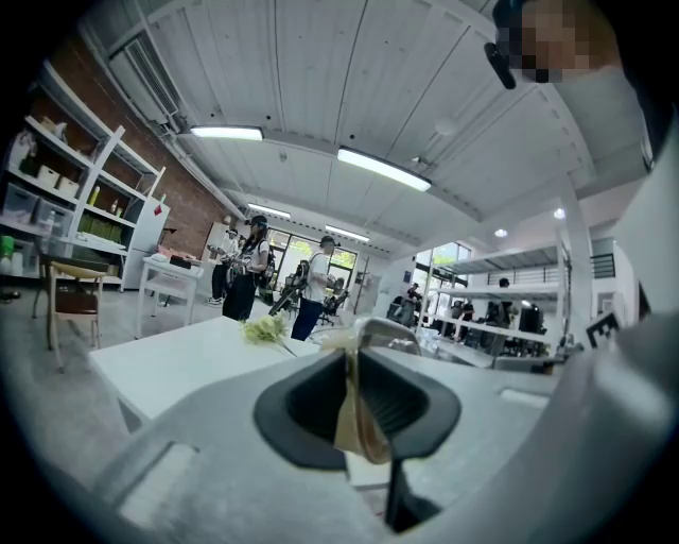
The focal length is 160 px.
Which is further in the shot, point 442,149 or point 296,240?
point 296,240

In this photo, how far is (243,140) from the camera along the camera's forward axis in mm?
1853

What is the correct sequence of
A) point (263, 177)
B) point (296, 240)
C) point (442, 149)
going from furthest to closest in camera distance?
1. point (296, 240)
2. point (263, 177)
3. point (442, 149)

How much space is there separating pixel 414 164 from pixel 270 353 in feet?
8.025

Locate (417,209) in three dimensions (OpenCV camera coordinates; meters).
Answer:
(1.371, -1.168, 2.783)

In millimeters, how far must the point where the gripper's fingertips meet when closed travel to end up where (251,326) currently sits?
568

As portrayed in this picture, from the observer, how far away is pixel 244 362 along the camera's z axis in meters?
0.386

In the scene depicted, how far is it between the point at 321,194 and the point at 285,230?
1889 millimetres

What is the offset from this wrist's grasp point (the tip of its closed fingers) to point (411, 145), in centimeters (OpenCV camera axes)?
(77.4, -155.2, 142.5)

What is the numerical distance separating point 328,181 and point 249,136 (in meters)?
1.478

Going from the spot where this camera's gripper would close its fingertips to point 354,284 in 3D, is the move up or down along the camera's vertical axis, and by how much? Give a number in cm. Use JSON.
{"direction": "down", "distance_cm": 32.0}

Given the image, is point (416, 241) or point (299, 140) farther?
point (416, 241)

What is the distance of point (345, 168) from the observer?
2241 mm

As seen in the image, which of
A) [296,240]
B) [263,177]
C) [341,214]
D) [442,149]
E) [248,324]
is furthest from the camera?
[296,240]

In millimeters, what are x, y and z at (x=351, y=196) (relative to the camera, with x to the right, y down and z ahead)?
(132, -1467, 2948)

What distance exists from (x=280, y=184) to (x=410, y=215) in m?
2.754

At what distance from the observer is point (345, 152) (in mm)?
1526

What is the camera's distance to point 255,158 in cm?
227.5

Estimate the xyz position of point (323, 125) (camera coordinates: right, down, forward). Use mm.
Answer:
(-265, -1769, 1548)

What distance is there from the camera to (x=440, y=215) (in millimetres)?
2675

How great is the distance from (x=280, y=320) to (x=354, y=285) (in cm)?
412.5

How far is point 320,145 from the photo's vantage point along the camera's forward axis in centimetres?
176.8

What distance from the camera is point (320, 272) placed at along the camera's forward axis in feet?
6.244

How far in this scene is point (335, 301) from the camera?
4.131m

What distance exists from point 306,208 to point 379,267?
275.5cm

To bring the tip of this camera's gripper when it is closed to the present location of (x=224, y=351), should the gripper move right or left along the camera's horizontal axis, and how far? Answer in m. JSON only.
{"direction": "left", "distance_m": 0.379}

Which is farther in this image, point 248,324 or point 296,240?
point 296,240
